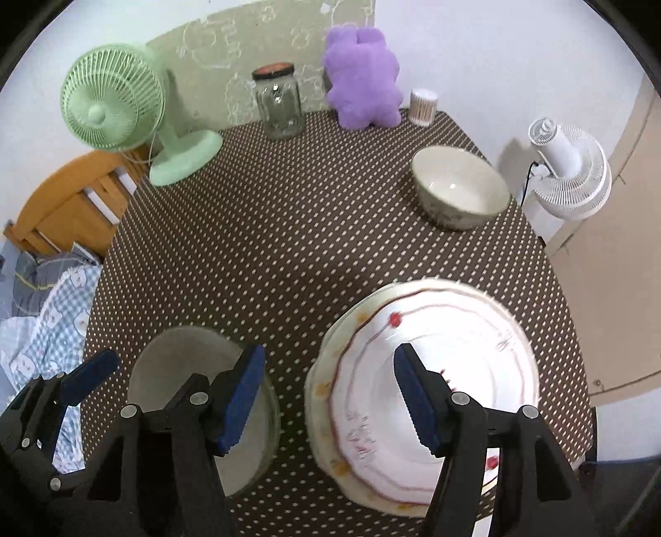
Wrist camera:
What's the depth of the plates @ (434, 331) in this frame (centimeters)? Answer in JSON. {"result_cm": 20.3}
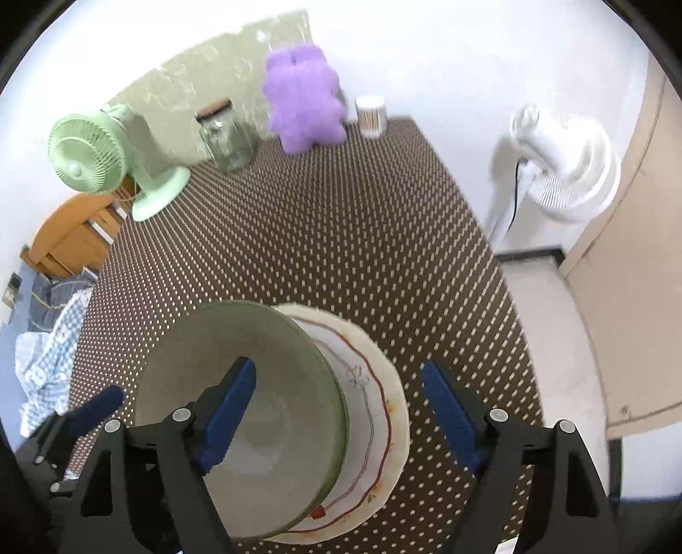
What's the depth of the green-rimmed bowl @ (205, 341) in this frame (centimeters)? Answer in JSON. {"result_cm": 13.9}
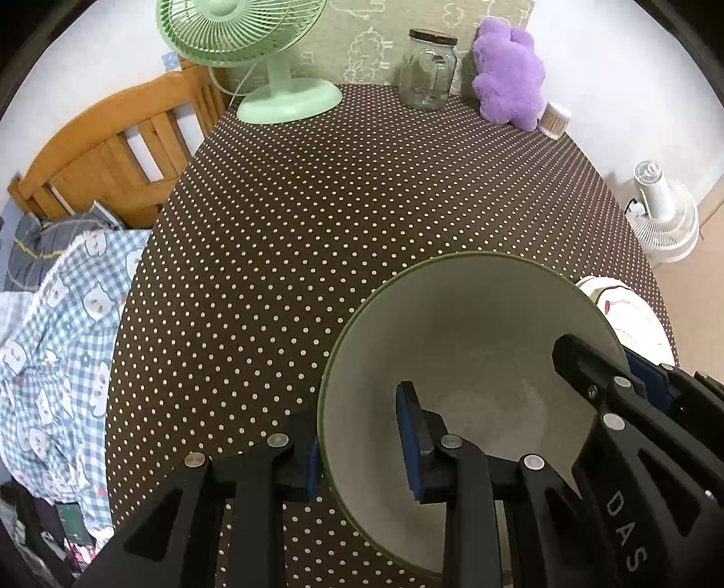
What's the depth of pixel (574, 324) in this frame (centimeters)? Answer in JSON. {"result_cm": 10.0}
